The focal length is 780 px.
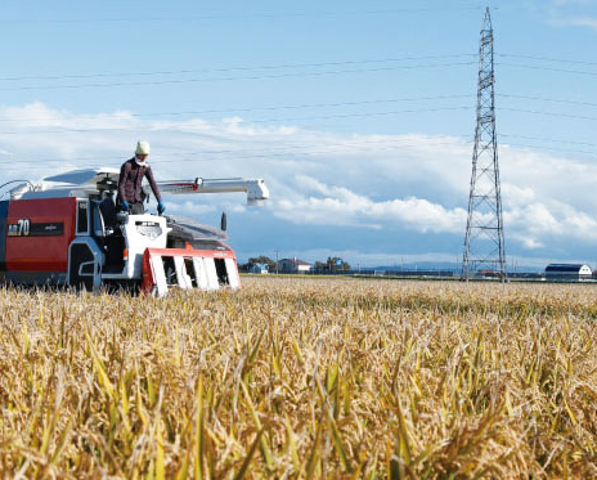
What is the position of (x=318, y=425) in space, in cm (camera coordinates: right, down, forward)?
(8, 72, 308)

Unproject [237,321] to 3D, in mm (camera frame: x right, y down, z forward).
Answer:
(-543, 718, 6972)

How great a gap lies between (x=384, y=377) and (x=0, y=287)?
12694 millimetres

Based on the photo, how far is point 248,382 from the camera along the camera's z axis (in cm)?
402

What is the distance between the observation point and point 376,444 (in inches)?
114

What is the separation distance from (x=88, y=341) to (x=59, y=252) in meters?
10.5

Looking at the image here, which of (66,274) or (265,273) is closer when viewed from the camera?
(66,274)

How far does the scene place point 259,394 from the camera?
12.4 ft

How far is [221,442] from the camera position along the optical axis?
9.34ft

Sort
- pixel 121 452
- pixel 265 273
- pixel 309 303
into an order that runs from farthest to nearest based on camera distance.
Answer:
pixel 265 273 → pixel 309 303 → pixel 121 452

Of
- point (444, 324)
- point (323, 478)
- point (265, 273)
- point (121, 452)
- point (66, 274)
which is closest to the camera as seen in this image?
point (323, 478)

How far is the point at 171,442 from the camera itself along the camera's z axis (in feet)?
10.2

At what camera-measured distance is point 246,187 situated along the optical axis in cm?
1785

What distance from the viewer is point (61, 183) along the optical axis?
51.6 feet

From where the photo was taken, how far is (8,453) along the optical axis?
2.87m

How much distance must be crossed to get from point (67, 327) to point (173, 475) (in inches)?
142

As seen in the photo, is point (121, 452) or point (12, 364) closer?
point (121, 452)

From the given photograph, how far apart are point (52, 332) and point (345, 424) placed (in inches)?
134

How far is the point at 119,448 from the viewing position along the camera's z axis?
10.1 feet

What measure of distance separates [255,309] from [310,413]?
543cm

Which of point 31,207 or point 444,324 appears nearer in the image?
point 444,324

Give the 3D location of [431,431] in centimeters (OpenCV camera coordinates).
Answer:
(55, 79, 327)

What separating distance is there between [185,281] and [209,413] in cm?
1061
